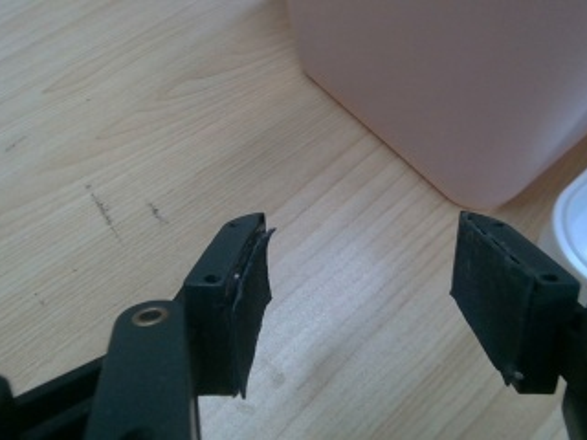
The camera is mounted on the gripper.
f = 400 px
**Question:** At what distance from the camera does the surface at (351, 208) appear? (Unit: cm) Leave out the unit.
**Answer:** 19.2

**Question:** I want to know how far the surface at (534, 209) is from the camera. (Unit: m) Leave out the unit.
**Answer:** 0.181

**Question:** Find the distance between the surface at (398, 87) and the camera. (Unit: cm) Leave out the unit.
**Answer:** 16.7

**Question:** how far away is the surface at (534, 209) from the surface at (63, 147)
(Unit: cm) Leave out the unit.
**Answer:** 24.7

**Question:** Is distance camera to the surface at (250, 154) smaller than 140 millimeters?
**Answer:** No.

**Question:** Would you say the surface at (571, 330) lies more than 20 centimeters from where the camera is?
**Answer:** No.

